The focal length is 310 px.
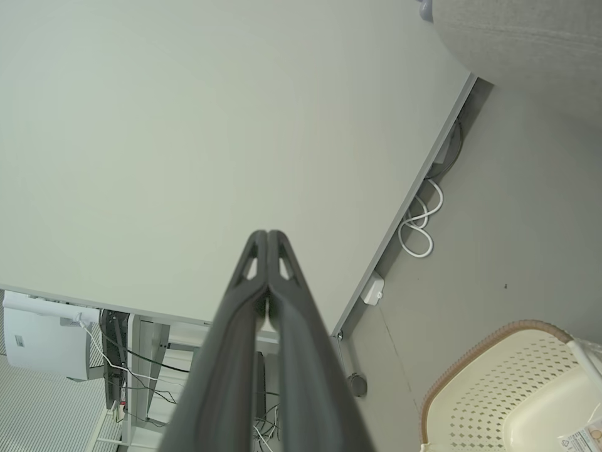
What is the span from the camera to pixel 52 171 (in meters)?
0.658

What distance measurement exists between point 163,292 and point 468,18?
913mm

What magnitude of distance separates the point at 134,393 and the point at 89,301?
48.0cm

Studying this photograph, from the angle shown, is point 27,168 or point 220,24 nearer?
point 220,24

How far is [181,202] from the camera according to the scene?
74.0 cm

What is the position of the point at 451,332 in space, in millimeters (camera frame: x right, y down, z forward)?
(321, 228, 686)

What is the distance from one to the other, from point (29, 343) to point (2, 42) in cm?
92.1

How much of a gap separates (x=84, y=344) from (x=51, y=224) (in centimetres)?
46.8

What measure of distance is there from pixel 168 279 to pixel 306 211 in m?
0.449

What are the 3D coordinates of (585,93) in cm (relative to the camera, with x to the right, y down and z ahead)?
(20.0, -9.3, 22.2)

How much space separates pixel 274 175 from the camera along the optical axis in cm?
73.4

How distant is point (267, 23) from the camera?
569 millimetres

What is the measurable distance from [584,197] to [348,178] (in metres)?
0.425

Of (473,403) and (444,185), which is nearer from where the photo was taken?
(473,403)

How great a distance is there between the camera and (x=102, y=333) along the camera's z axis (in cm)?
94.4

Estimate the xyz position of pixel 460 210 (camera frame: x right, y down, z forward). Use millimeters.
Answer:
(363, -36, 733)

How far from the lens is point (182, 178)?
709mm

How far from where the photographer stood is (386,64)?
0.638 m

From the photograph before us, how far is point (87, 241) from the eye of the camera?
76.5 centimetres

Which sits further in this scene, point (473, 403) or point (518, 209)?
point (518, 209)

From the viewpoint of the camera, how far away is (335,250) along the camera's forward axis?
875mm

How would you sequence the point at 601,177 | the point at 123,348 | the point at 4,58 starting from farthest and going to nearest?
the point at 123,348 → the point at 4,58 → the point at 601,177

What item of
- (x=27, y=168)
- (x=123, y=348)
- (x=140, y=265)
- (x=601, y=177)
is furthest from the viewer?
(x=123, y=348)
